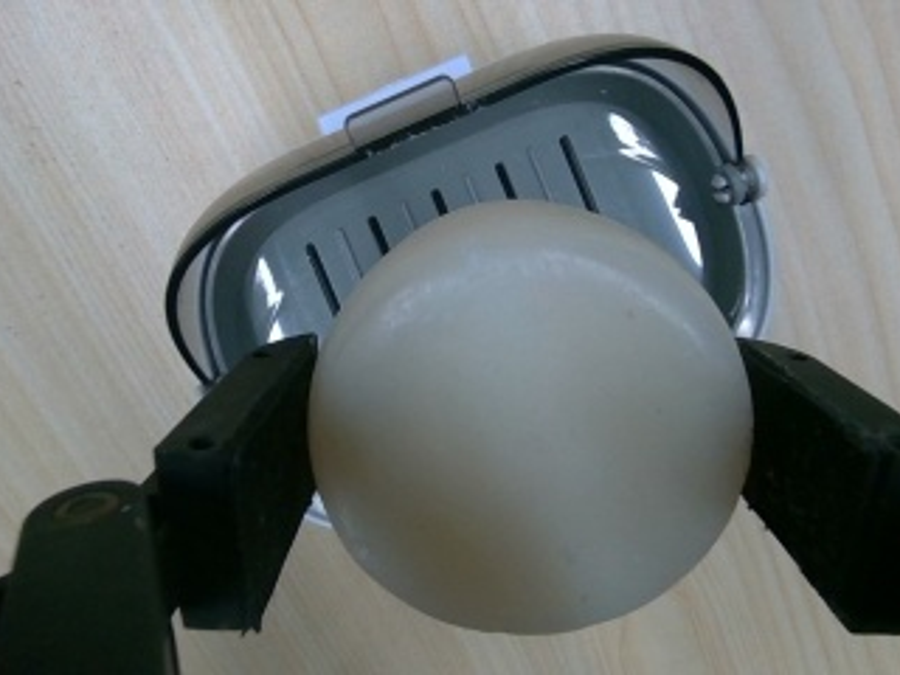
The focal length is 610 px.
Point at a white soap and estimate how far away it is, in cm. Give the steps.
Location: (530, 409)
Opposite edges: (310, 417), (749, 417)
Size in the image = 749 - 310 = 439 px
Physical size ≈ 5.8 cm
Distance = focal length · physical size / size in the image = 610 · 5.8 / 439 = 8.1 cm
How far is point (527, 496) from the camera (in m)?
0.077
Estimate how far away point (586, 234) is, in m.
0.075
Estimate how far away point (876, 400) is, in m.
0.076
